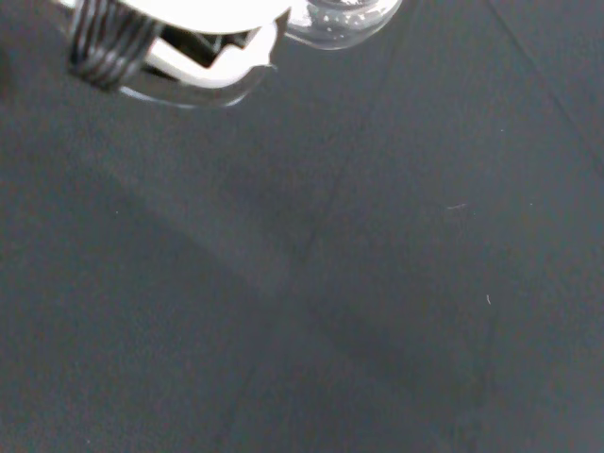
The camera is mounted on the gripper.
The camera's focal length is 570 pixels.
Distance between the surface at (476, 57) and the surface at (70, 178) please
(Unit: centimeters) 42.5 centimeters
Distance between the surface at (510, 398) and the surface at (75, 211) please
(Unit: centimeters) 41.1 centimeters
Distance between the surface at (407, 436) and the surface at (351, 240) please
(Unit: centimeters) 15.2 centimeters
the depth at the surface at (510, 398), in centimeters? 52.5 centimeters
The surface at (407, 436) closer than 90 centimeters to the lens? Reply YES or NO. YES
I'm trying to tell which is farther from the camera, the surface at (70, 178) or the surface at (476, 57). The surface at (476, 57)
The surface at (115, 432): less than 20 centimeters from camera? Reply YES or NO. NO
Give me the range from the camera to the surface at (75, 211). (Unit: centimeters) 29.9 centimeters
